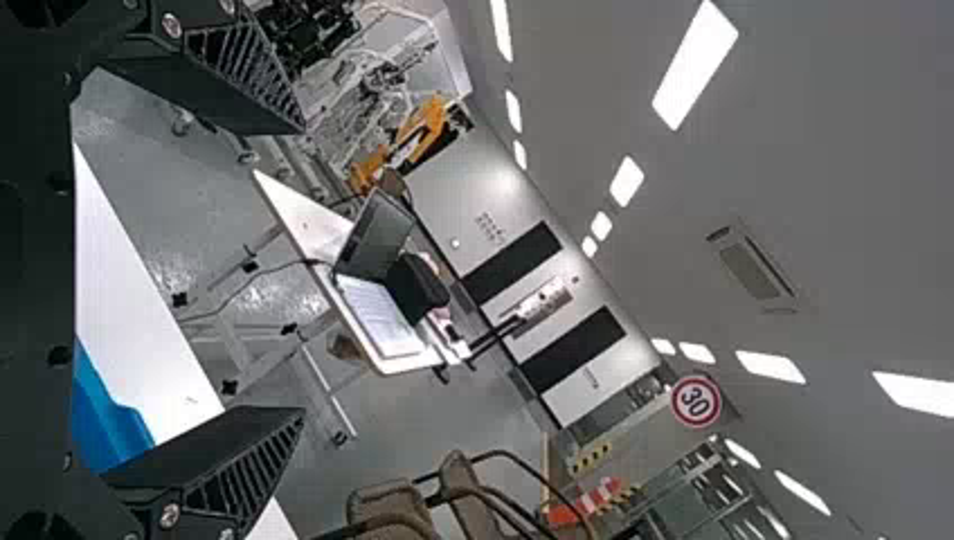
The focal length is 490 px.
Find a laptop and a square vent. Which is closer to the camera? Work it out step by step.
Laptop: pixel (379, 235), depth ≈ 130.4 cm
Square vent: pixel (745, 262), depth ≈ 393.6 cm
Comparison: 130.4 < 393.6
Closer to the camera: laptop
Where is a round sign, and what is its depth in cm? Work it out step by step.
Pixel: (696, 399)
Opposite edges: (696, 376), (696, 428)
Apparent span = 428 − 376 = 52 px
Real span ≈ 47.2 cm
Distance from the camera = focal length × real span / apparent span = 490 × 47.2 / 52 = 444.8 cm
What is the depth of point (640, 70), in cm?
366.6
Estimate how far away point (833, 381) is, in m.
3.98
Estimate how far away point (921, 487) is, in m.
3.82
